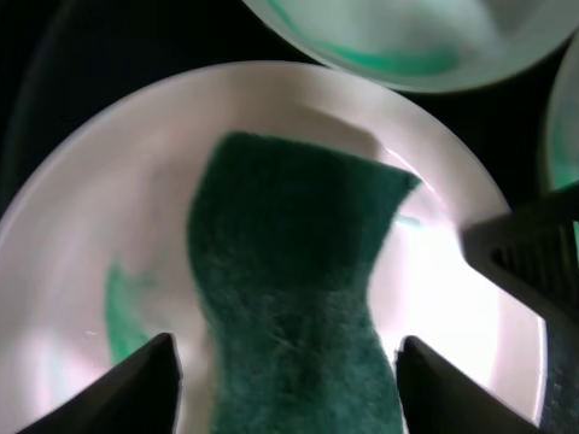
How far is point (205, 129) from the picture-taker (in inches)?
5.18

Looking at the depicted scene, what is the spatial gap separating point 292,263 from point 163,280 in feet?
0.166

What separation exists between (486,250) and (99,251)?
0.135 metres

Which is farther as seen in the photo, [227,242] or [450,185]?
[450,185]

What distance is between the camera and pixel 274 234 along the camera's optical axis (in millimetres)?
113

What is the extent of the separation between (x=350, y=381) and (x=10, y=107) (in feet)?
0.472

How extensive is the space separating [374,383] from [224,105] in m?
0.100

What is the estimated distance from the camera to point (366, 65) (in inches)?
5.94

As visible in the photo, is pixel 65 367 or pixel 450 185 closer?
pixel 65 367

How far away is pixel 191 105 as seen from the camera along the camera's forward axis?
0.413ft

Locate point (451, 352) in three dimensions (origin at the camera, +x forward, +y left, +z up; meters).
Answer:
(0.149, -0.062, -0.052)

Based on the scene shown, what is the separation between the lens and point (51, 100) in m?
0.136

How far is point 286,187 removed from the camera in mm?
114

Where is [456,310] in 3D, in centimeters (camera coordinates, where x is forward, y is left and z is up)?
(15.2, -6.5, -3.6)

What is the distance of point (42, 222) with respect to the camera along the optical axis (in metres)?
0.118

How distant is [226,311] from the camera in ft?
0.374

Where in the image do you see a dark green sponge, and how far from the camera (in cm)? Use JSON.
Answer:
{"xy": [286, 265], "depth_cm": 11.2}
